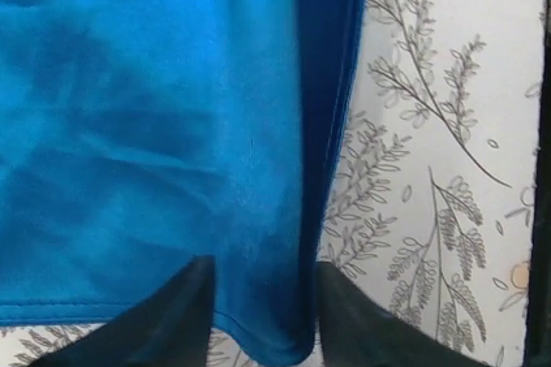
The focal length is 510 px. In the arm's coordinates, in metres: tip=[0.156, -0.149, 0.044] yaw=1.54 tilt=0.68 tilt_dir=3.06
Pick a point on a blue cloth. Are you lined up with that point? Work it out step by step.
Blue cloth: at (84, 90)
Where the gripper would land if it went straight down: (263, 264)
Gap right in the image ≈ -0.056 m
Gap up in the image ≈ 0.051 m
Image right, in the arm's axes = (cos(yaw), sin(yaw)) = (cos(1.54), sin(1.54)) = (0.031, 1.000)
Image up, in the arm's axes = (-sin(yaw), cos(yaw)) = (-1.000, 0.031)
Move = gap right × image right + gap up × image up = -0.056 × (0.031, 1.000) + 0.051 × (-1.000, 0.031) = (-0.053, -0.054) m
New position = tip + move = (0.156, -0.149) + (-0.053, -0.054) = (0.103, -0.203) m
Length of the move = √((-0.053)² + (-0.054)²) = 0.076 m
Lined up (within 0.02 m)? 0.076 ≥ 0.02, so no
